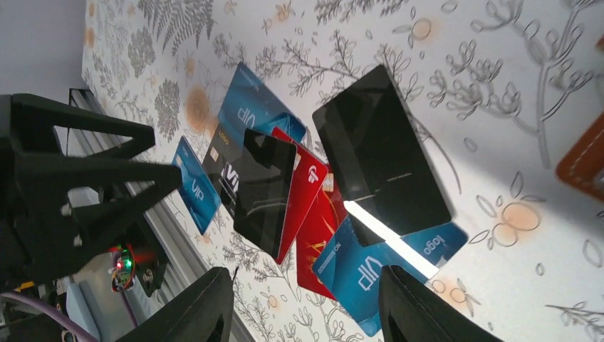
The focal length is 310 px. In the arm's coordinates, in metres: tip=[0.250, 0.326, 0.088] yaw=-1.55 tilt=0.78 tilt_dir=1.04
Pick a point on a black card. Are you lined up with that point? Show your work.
Black card: pixel (382, 172)
Where the gripper would land, going straight down: (411, 231)
Gap right in the picture ≈ -0.015 m
Gap up in the picture ≈ 0.029 m
Picture right, in the arm's axes = (cos(yaw), sin(yaw)) = (cos(-1.55), sin(-1.55)) = (0.021, -1.000)
Picture up, in the arm's axes = (-sin(yaw), cos(yaw)) = (1.000, 0.021)
Move = gap right × picture right + gap up × picture up = -0.015 × (0.021, -1.000) + 0.029 × (1.000, 0.021) = (0.029, 0.016) m
Target = tip + move = (0.250, 0.326) + (0.029, 0.016) = (0.279, 0.342) m
Distance to move = √(0.029² + 0.016²) = 0.033 m
Lined up (within 0.02 m)? 0.033 ≥ 0.02, so no
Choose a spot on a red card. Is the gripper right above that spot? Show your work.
Red card: pixel (325, 216)
Where the gripper would land, going straight down: (411, 231)
Gap right in the picture ≈ -0.054 m
Gap up in the picture ≈ 0.000 m
Picture right, in the arm's axes = (cos(yaw), sin(yaw)) = (cos(-1.55), sin(-1.55)) = (0.021, -1.000)
Picture up, in the arm's axes = (-sin(yaw), cos(yaw)) = (1.000, 0.021)
Move = gap right × picture right + gap up × picture up = -0.054 × (0.021, -1.000) + 0.000 × (1.000, 0.021) = (-0.001, 0.054) m
Target = tip + move = (0.250, 0.326) + (-0.001, 0.054) = (0.249, 0.380) m
Distance to move = √((-0.001)² + 0.054²) = 0.054 m
Lined up (within 0.02 m)? 0.054 ≥ 0.02, so no
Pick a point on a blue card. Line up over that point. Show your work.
Blue card: pixel (200, 196)
Where the gripper would land, going straight down: (411, 231)
Gap right in the picture ≈ -0.202 m
Gap up in the picture ≈ 0.000 m
Picture right, in the arm's axes = (cos(yaw), sin(yaw)) = (cos(-1.55), sin(-1.55)) = (0.021, -1.000)
Picture up, in the arm's axes = (-sin(yaw), cos(yaw)) = (1.000, 0.021)
Move = gap right × picture right + gap up × picture up = -0.202 × (0.021, -1.000) + 0.000 × (1.000, 0.021) = (-0.004, 0.202) m
Target = tip + move = (0.250, 0.326) + (-0.004, 0.202) = (0.246, 0.528) m
Distance to move = √((-0.004)² + 0.202²) = 0.202 m
Lined up to begin with (within 0.02 m)? 0.202 ≥ 0.02, so no
